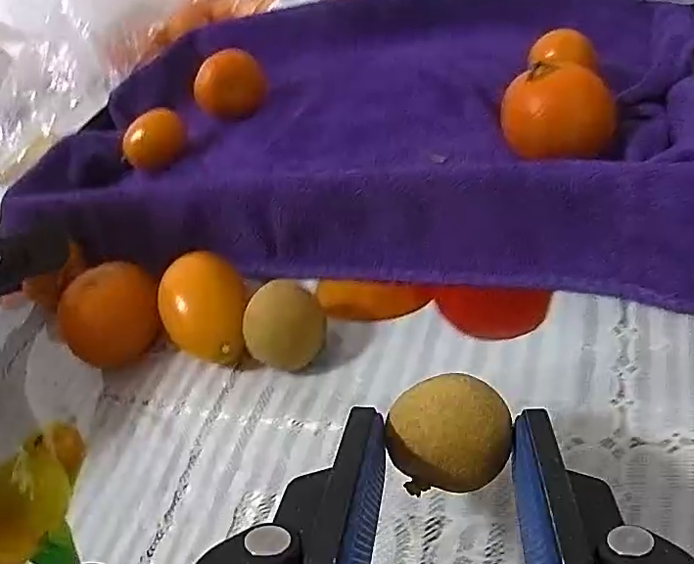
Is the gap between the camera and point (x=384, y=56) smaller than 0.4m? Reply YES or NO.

YES

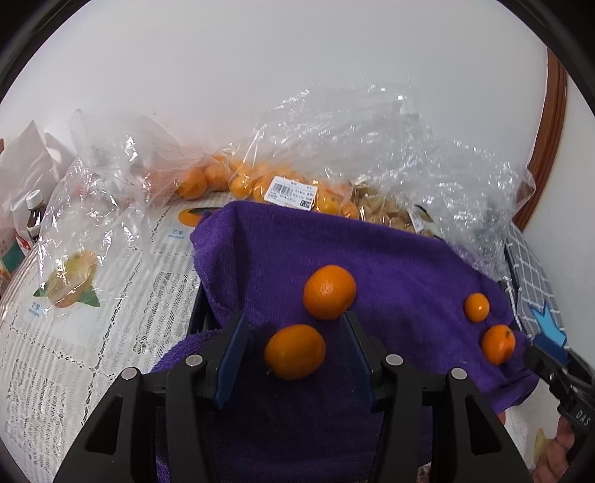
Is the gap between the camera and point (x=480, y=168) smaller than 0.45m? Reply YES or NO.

YES

